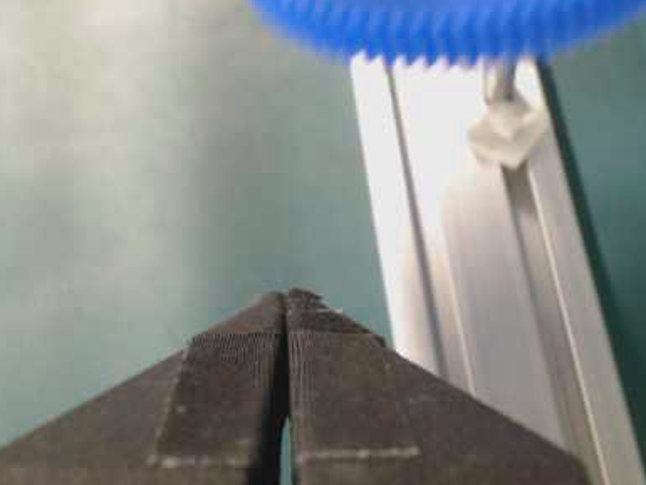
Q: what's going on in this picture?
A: a dark gripper with its jaws nearly closed is over a green surface, next to a silver metal rail and a blue toothed part at the top.
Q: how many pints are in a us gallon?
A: 8 pints
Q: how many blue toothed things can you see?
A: just one
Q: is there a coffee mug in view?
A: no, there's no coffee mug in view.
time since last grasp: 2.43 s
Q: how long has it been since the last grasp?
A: it's been 2.43 s since the last grasp.
Q: From where this photo was taken, how far away is the rail seen at (500,314)?
A: Somewhere near 322 mm.
